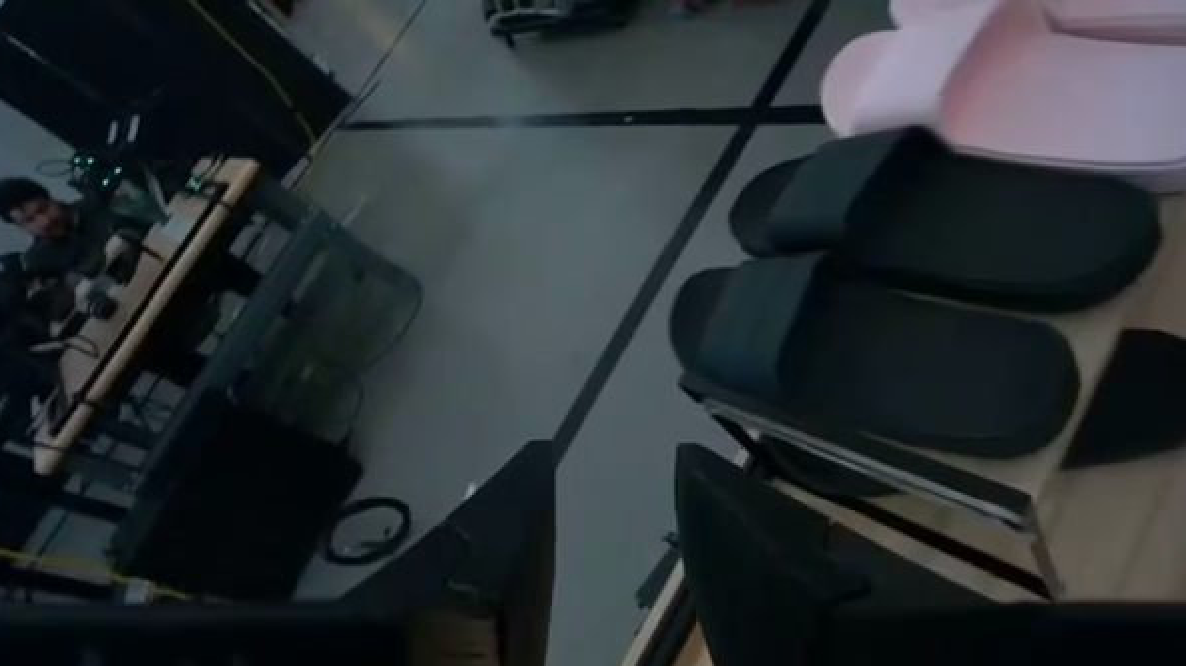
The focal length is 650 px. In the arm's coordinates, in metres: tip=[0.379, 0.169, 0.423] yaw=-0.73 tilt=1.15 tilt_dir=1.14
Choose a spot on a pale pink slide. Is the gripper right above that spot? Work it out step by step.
Pale pink slide: pixel (1037, 96)
Where the gripper would land: below the image
Gap right in the image ≈ 0.177 m
Gap up in the image ≈ 0.309 m
Image right, in the arm's axes = (cos(yaw), sin(yaw)) = (cos(-0.73), sin(-0.73)) = (0.745, -0.667)
Image up, in the arm's axes = (-sin(yaw), cos(yaw)) = (0.667, 0.745)
Move = gap right × image right + gap up × image up = 0.177 × (0.745, -0.667) + 0.309 × (0.667, 0.745) = (0.338, 0.112) m
Goal = tip + move = (0.379, 0.169) + (0.338, 0.112) = (0.717, 0.281) m
Distance to move = √(0.338² + 0.112²) = 0.356 m
Lined up (within 0.02 m)? 0.356 ≥ 0.02, so no
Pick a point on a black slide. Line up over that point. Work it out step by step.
Black slide: pixel (975, 230)
Where the gripper would land: below the image
Gap right in the image ≈ 0.113 m
Gap up in the image ≈ 0.235 m
Image right, in the arm's axes = (cos(yaw), sin(yaw)) = (cos(-0.73), sin(-0.73)) = (0.745, -0.667)
Image up, in the arm's axes = (-sin(yaw), cos(yaw)) = (0.667, 0.745)
Move = gap right × image right + gap up × image up = 0.113 × (0.745, -0.667) + 0.235 × (0.667, 0.745) = (0.241, 0.100) m
Goal = tip + move = (0.379, 0.169) + (0.241, 0.100) = (0.620, 0.269) m
Distance to move = √(0.241² + 0.100²) = 0.261 m
Lined up before the move (within 0.02 m)? 0.261 ≥ 0.02, so no
